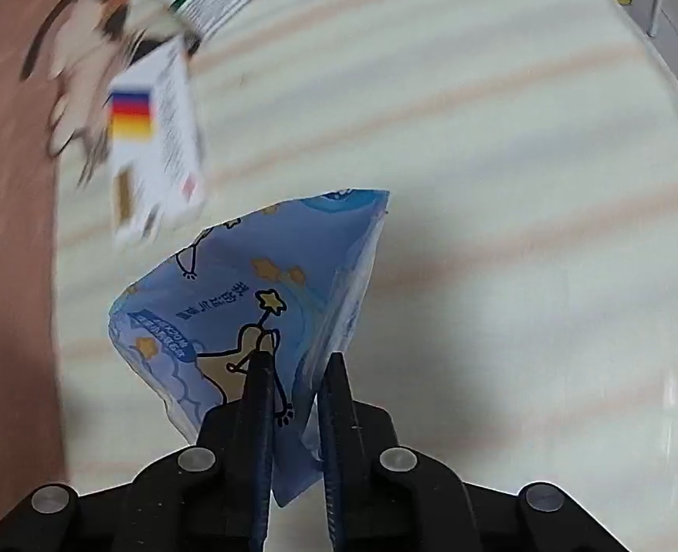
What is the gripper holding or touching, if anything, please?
A blue cartoon-printed wrapper
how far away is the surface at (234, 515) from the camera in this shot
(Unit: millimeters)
68
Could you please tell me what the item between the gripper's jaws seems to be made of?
It seems to be made of thin, flexible plastic film.
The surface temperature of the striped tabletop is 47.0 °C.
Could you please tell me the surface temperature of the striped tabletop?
47.0 °C
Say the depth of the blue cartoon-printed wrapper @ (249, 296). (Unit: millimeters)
128
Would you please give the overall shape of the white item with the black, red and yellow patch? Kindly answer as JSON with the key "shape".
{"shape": "rectangular"}
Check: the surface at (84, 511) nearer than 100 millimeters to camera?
yes
